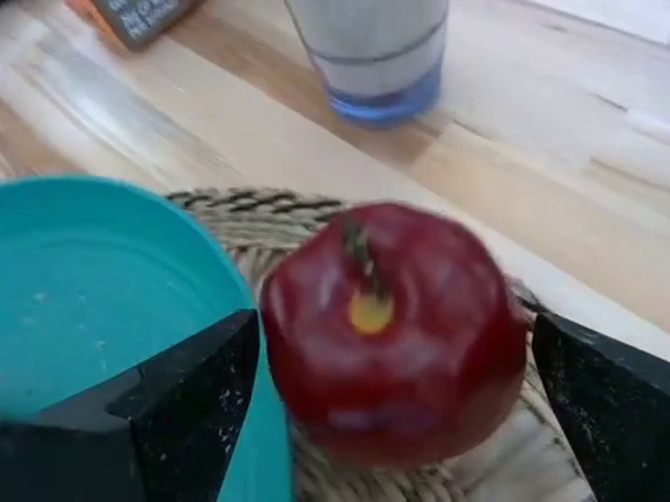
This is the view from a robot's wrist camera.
At what distance from the camera does the spot at pixel <416, 413> appear?
Answer:
3.5 inches
Give me the range from the camera to the spot at pixel <644, 144>.
Answer:
7.4 inches
how far apart the spot at pixel <545, 115> and the spot at pixel <473, 405>
Answer:
6.6 inches
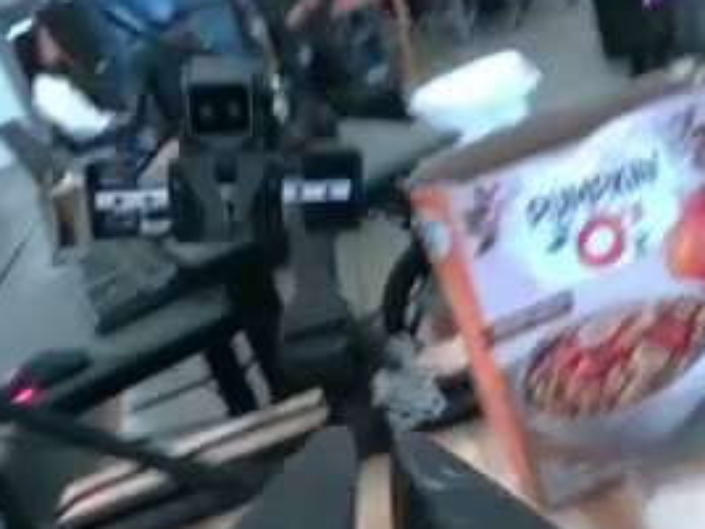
At what distance from the camera does the spot at pixel <235, 372> appear?
Answer:
53.1 inches
Give me the range from the camera to the spot at pixel <430, 506>.
Answer:
3.5 inches
how far apart the spot at pixel <117, 261> and the spot at pixel <430, 506>
Answer:
58.3 inches
